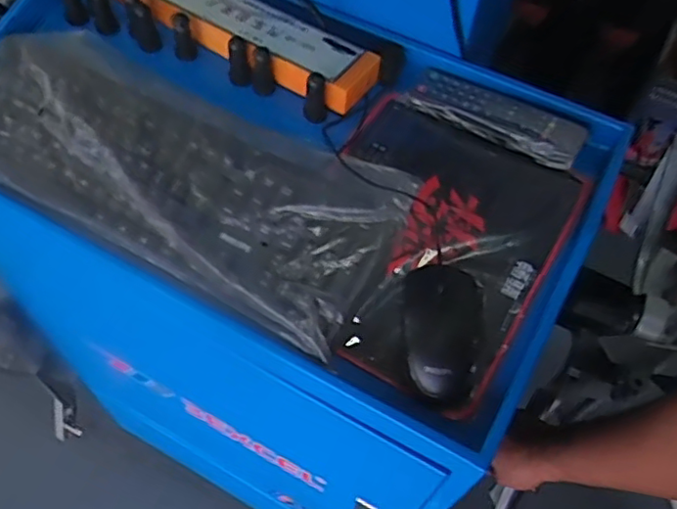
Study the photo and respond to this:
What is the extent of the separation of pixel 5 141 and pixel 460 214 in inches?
16.58

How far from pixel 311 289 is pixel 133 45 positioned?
0.335m

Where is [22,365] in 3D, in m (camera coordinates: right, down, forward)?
(-0.585, 0.205, 1.138)

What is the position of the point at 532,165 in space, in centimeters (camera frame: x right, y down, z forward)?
(17.3, -7.9, 54.7)

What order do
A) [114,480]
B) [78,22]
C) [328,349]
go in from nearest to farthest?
[328,349], [78,22], [114,480]

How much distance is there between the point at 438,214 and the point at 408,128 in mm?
97

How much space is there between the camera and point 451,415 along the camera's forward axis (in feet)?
1.567

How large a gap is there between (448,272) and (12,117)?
16.84 inches

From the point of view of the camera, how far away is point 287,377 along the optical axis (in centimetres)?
49.6

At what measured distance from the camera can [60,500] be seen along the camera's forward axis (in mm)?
1268

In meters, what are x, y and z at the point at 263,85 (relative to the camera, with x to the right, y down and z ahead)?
(-0.073, -0.164, 0.598)

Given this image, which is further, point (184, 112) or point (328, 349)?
point (184, 112)

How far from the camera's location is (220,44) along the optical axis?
0.608 m

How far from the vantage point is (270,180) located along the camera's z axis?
0.533m

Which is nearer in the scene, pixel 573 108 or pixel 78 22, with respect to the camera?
pixel 573 108

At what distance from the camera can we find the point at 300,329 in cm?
48.2

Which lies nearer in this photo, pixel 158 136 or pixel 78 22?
pixel 158 136

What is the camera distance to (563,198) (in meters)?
0.532

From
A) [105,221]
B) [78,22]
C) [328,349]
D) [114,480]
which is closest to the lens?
[328,349]

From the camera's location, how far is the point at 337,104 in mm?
585

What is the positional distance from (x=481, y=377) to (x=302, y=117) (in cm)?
28.4

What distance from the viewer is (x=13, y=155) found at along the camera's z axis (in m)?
0.565

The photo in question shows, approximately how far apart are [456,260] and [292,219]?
14.2 centimetres
